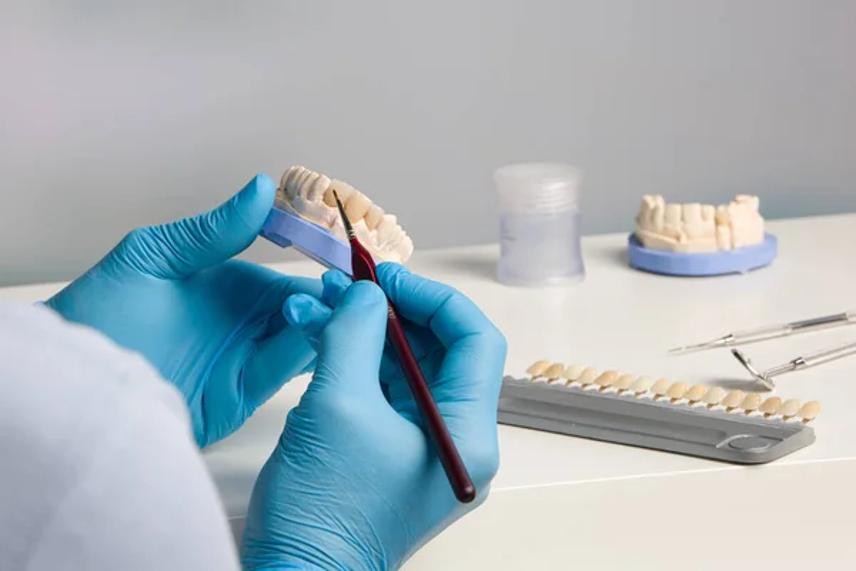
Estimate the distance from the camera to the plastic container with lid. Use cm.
100.8
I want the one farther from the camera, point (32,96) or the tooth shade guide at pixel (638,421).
point (32,96)
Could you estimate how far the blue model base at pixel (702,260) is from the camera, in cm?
100.8
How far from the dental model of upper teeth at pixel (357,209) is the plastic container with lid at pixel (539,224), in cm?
18.2
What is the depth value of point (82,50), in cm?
106.0
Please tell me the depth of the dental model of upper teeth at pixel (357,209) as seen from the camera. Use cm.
85.2
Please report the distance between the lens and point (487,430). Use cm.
70.3
